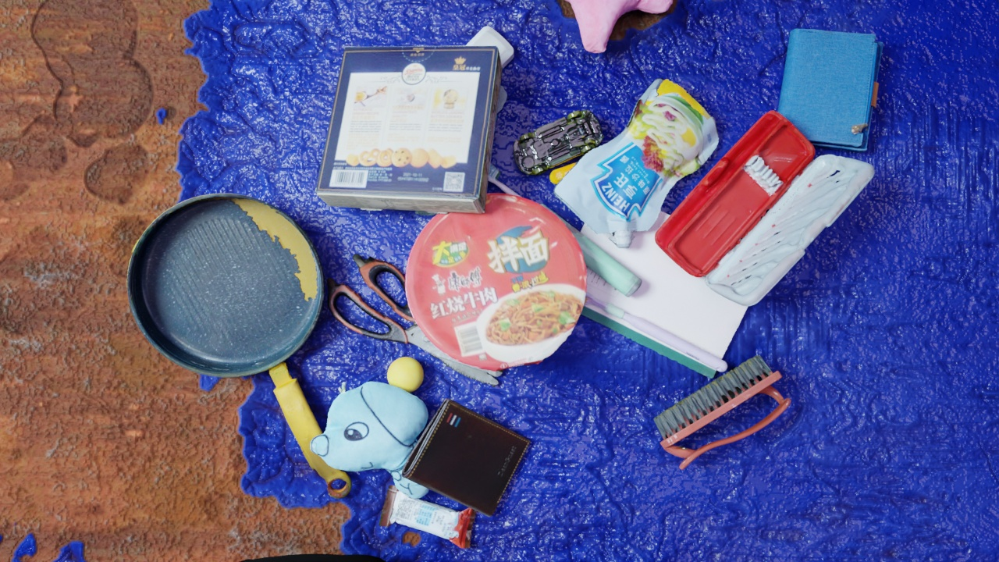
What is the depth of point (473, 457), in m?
0.767
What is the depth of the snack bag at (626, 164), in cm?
80.4
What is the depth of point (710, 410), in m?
0.753
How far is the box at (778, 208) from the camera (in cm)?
78.0
